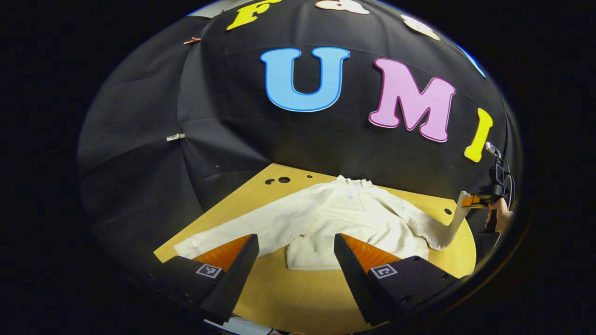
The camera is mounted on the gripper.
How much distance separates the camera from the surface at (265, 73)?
46.9cm.
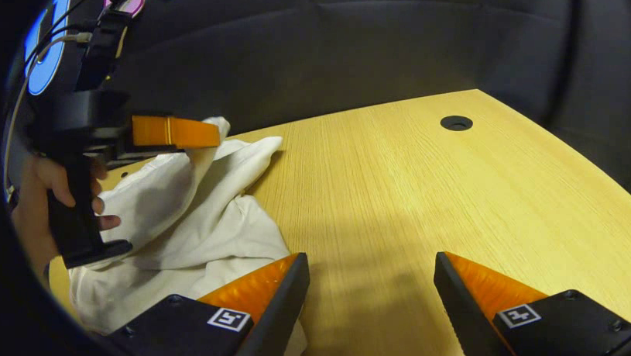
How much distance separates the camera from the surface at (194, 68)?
34.9cm.
